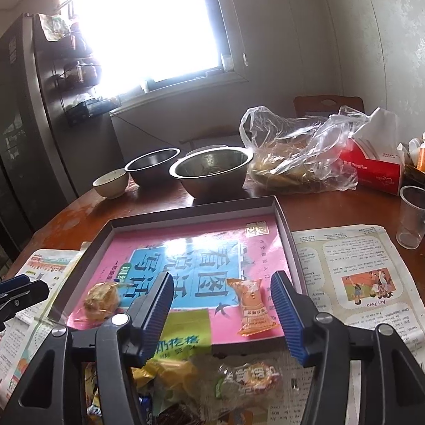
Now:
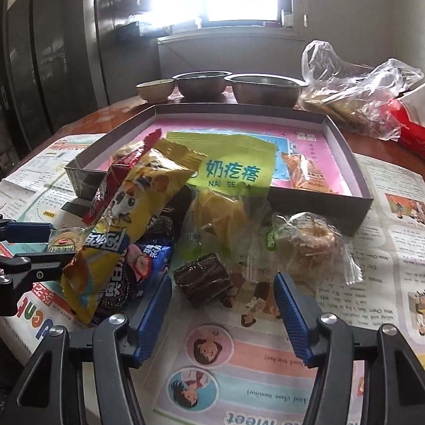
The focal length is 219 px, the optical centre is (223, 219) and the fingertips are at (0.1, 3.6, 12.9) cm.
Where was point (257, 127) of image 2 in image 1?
[208, 229]
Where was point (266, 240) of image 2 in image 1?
[215, 391]
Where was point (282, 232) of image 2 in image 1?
[225, 386]
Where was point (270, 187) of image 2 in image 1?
[212, 345]
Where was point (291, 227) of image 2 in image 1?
[231, 381]
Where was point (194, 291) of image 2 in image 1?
out of view
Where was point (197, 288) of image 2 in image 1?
out of view
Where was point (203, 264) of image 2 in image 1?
[173, 416]
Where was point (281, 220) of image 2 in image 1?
[224, 374]
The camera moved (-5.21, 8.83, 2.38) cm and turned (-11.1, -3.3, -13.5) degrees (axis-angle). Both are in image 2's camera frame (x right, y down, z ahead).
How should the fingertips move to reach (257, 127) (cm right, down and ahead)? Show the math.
Same point in image 1: (208, 229)
Lens distortion: too large to triangulate
Depth by eye ≈ 31.3 cm
Right of the camera ≈ 5.1 cm
Down from the camera ≈ -14.0 cm
Offset = (right, down, depth) − fingertips = (5.1, -14.0, 31.3) − (0.1, 3.6, 12.9) = (5.0, -17.6, 18.4) cm
Between the fingers? no
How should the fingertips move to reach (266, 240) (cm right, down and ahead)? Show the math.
Same point in image 1: (215, 391)
Lens distortion: too large to triangulate
Depth by eye ≈ 13.1 cm
Right of the camera = (x − centre x) × depth ÷ focal length = (266 − 223) × 13.1 ÷ 219 = 2.6 cm
Down from the camera = (y − centre y) × depth ÷ focal length = (240 − 219) × 13.1 ÷ 219 = 1.3 cm
Offset = (right, down, depth) − fingertips = (2.6, 1.3, 13.1) − (0.1, 3.6, 12.9) = (2.5, -2.3, 0.2) cm
Between the fingers? no
